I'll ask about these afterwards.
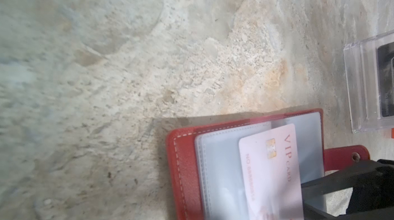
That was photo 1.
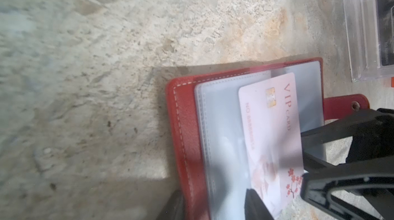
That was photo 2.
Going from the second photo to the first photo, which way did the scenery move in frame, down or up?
Down.
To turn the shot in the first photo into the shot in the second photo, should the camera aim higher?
No.
